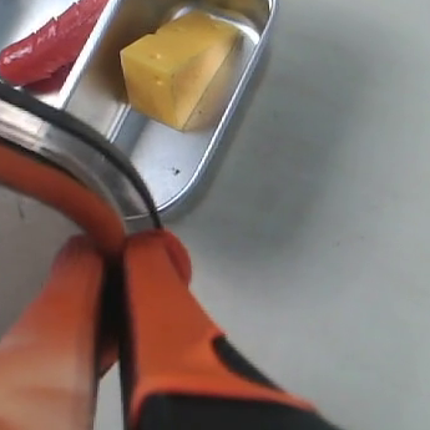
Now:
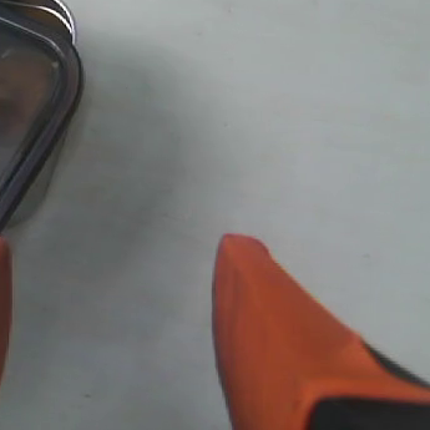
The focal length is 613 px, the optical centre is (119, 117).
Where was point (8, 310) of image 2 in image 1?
on the gripper
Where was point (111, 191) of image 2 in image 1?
[292, 196]
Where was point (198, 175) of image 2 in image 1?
[412, 195]
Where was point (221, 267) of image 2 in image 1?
on the gripper
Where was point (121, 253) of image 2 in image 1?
[296, 276]
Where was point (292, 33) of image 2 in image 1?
out of view
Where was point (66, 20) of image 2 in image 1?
out of view
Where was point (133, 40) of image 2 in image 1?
[343, 9]
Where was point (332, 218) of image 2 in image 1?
out of view
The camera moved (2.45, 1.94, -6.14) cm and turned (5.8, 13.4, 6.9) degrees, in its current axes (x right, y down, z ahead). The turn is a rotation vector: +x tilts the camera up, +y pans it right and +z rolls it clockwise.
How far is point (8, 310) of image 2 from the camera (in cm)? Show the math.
Match in image 1: it moves with the camera, so can't triangulate
Depth by eye ≈ 11.5 cm
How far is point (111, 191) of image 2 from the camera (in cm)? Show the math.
Match in image 1: (292, 196)
Lens distortion: small
Without the rotation = (292, 196) rotated by (-5.8, -13.4, -6.9) degrees = (158, 243)
Parallax in y = 243 - 191 = 52 px
Pixels from centre = 243 - 117 = 126 px
Depth = (focal length * move down - pixels from centre * move ahead) / parallax = (613 * 1.94 - 126 * (-6.14)) / 52 = (1189.22 - (-773.64)) / 52 = 1962.86 / 52 = 37.7 cm
